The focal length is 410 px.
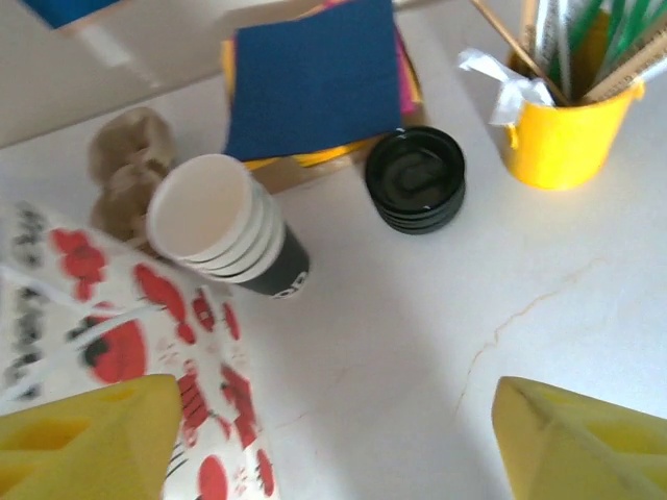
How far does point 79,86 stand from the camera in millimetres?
652

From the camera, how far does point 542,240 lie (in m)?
0.367

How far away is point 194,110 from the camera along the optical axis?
1.949 feet

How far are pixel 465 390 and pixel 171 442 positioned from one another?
0.301m

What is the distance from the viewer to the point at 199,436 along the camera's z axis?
0.282 meters

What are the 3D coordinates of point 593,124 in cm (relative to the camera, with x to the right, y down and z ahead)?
(19.2, -9.2, 29.7)

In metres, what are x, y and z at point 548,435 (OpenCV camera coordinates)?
(0.039, 0.033, 0.072)

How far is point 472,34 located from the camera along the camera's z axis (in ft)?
1.577

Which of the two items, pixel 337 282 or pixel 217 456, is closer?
pixel 217 456

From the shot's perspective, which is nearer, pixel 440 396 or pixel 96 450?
pixel 96 450

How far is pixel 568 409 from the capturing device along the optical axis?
0.074 meters

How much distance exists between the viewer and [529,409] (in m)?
0.078

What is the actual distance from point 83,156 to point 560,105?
663 mm

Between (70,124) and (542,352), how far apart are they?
81.4 cm

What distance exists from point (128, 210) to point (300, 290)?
0.807 ft

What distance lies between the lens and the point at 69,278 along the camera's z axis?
0.236 m

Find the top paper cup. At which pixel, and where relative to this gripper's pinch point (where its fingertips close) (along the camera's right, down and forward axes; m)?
(198, 205), offset (-0.100, -0.067, 0.210)

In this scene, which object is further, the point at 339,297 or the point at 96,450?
the point at 339,297
